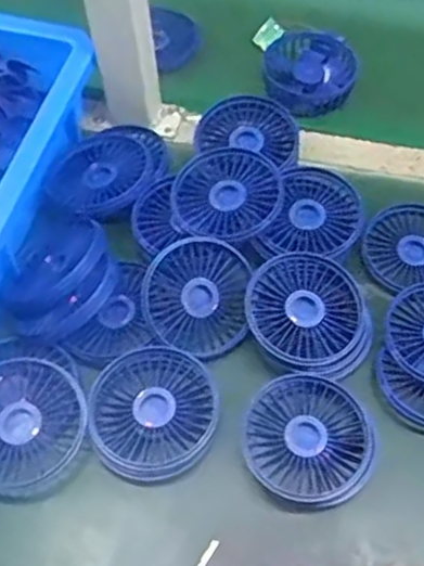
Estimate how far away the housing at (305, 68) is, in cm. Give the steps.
Opposite edges: (263, 72), (358, 72)
True size ≈ 9.4 cm
Size in pixels = 358 - 263 = 95 px
Focal length ≈ 720 px
Distance = focal length × true size / size in pixels = 720 × 9.4 / 95 = 71.2 cm
